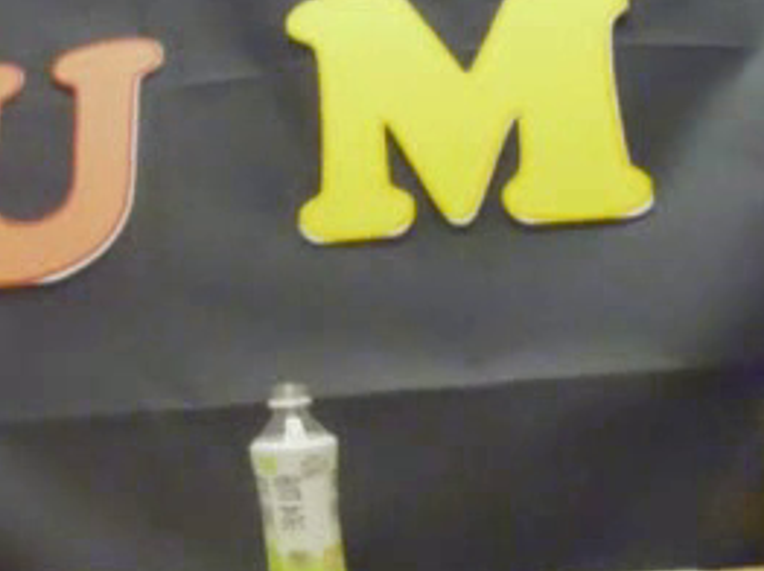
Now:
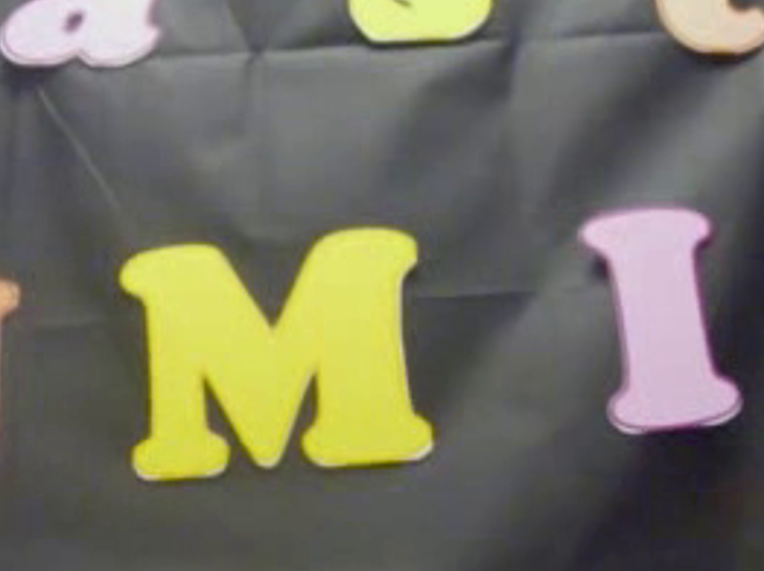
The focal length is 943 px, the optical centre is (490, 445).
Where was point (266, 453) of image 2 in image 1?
[460, 208]
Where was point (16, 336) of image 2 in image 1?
[159, 95]
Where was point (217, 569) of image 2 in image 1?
[397, 345]
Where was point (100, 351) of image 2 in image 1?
[259, 106]
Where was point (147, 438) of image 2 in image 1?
[316, 195]
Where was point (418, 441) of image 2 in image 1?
[636, 195]
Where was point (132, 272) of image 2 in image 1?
[300, 19]
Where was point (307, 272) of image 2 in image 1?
[504, 14]
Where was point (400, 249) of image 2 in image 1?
out of view
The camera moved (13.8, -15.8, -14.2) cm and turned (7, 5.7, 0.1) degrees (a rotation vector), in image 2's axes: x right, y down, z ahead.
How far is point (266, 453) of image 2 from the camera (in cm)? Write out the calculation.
Same point in image 1: (460, 208)
Lens distortion: too large to triangulate
Estimated depth ≈ 103.9 cm
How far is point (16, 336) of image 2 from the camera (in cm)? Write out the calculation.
Same point in image 1: (159, 95)
Lens distortion: too large to triangulate
Estimated depth ≈ 100.9 cm
